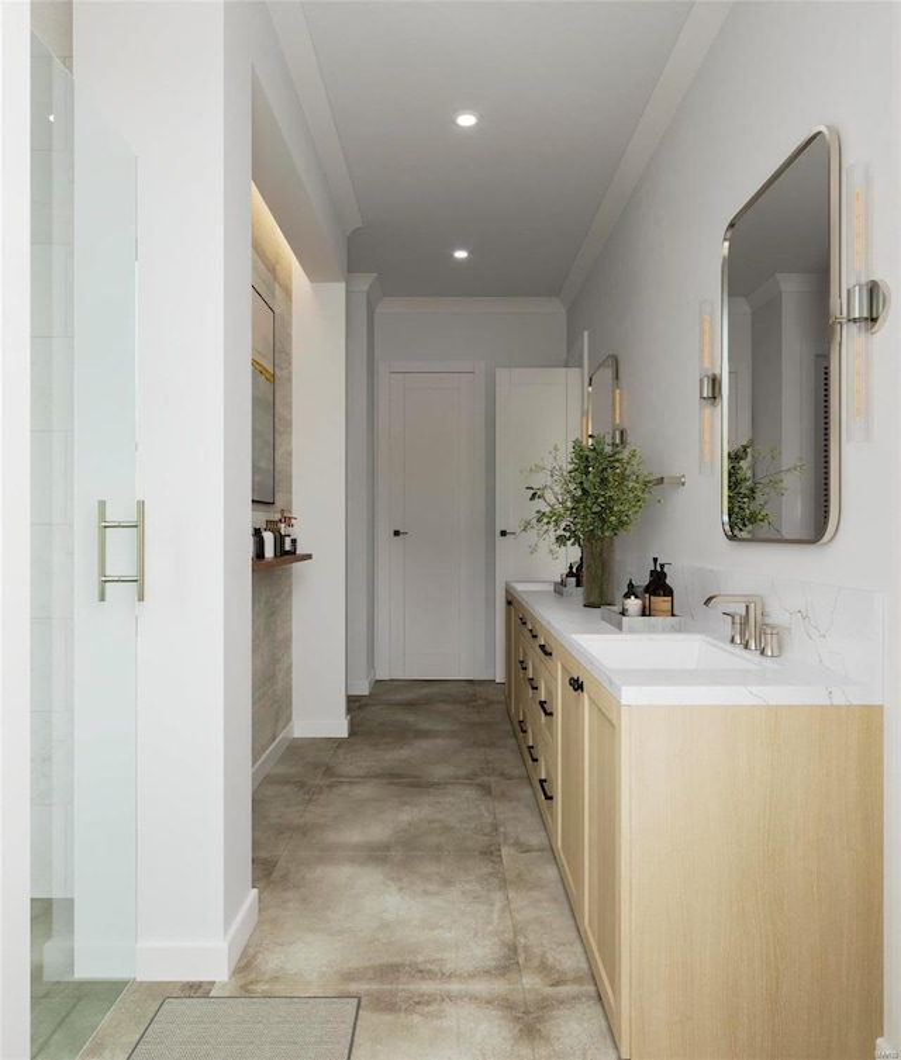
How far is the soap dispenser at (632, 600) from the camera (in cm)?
287.5
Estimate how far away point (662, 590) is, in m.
2.90
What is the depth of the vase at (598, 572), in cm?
359.2
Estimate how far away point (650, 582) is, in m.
2.98
